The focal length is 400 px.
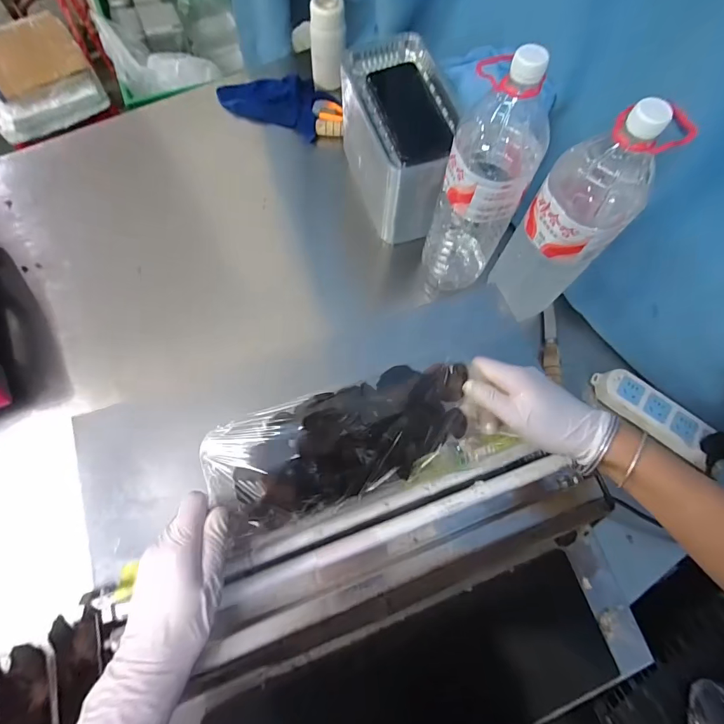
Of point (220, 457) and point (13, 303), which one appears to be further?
point (13, 303)

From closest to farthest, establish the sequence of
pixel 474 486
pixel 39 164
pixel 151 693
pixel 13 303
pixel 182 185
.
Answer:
pixel 151 693
pixel 474 486
pixel 13 303
pixel 39 164
pixel 182 185

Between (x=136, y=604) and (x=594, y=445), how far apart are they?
365 millimetres

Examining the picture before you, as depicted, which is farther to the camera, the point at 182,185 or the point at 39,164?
the point at 182,185

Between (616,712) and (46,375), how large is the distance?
34.14 inches

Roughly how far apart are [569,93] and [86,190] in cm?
89.7

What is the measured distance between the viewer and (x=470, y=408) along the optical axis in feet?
1.264

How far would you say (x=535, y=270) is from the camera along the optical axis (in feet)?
1.716

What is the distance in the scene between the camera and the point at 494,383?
357mm

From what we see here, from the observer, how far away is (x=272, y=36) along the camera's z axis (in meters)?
0.831

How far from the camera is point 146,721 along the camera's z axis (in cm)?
26.1

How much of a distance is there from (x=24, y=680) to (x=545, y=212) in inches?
27.66

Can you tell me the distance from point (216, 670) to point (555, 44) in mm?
790

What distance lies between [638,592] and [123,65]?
1.369m

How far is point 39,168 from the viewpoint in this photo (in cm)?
75.6

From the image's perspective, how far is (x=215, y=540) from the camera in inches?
12.20

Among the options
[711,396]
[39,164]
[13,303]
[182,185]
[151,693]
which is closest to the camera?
[151,693]

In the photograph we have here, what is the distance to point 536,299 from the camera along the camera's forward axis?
0.581 meters

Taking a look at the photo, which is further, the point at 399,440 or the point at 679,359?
the point at 679,359

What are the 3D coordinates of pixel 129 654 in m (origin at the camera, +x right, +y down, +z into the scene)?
(-0.162, 0.204, 0.282)

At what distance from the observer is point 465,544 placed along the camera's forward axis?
1.272 feet

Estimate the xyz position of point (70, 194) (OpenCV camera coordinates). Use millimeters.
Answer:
(-588, -339, 816)

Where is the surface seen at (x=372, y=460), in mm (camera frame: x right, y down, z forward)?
(9, 87, 354)
